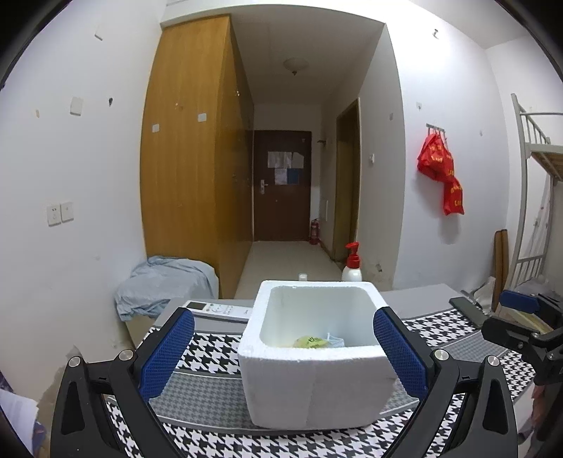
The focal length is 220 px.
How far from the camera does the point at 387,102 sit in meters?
1.291

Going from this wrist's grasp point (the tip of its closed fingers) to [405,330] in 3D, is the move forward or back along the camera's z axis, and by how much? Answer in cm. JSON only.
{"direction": "back", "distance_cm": 4.9}

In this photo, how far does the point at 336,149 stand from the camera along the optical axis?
8.718 feet

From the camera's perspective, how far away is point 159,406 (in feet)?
0.755

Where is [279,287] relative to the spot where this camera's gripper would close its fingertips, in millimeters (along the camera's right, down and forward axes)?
(-6, 30, 198)

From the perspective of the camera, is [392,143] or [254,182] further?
[254,182]

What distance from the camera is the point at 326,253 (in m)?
3.363

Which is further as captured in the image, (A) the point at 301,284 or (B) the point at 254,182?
(B) the point at 254,182

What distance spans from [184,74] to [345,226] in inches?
101.39

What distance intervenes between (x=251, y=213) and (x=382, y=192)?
8.109 feet

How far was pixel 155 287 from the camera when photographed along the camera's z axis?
1.081 m

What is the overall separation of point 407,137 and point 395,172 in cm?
28.3

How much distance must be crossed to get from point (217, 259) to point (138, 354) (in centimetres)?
145.1

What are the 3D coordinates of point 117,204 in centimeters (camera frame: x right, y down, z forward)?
(-101.3, -24.7, 102.6)

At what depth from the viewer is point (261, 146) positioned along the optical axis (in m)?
3.576

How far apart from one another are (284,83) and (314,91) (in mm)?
531

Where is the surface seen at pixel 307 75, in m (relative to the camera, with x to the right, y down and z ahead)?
(0.319, -2.217, 2.192)

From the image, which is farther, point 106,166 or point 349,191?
point 349,191

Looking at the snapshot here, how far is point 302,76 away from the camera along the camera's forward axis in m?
2.236

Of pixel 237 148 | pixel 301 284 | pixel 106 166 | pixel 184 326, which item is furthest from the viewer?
pixel 237 148

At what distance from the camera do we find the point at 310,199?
3877 millimetres

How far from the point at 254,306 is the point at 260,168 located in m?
3.727

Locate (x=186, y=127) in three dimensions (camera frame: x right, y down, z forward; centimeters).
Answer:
(-64.4, -78.3, 118.8)

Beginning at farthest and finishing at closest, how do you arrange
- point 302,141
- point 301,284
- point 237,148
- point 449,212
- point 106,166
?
point 302,141 > point 237,148 > point 449,212 > point 106,166 > point 301,284

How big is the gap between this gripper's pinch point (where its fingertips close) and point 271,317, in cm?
17.9

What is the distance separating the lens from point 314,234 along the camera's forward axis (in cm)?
385.3

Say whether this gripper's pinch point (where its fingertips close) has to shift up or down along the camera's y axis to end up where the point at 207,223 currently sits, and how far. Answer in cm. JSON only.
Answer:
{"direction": "up", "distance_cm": 18.0}
